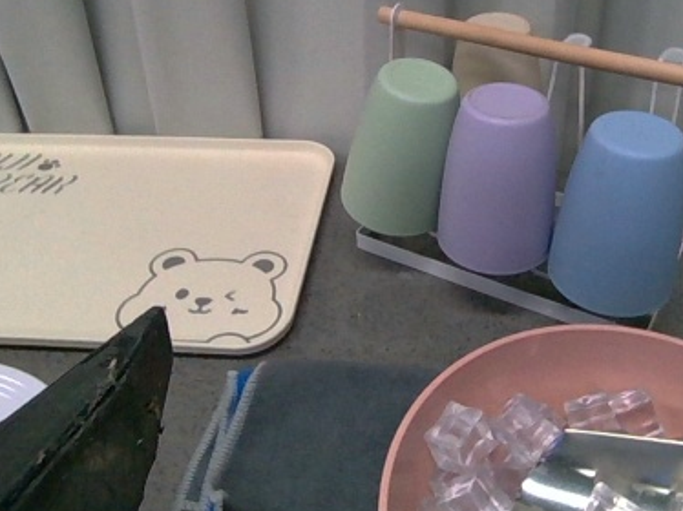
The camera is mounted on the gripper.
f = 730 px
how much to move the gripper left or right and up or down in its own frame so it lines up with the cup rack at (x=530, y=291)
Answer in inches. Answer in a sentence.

To line the gripper up with the cup rack at (x=530, y=291) in its own frame, it should move 3.5 inches to the right and 10.9 inches down.

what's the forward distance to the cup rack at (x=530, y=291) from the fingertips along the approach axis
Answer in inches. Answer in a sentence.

Moving straight along its axis, the tool tip reaches the level of the cup rack at (x=530, y=291) after 13.3 inches.

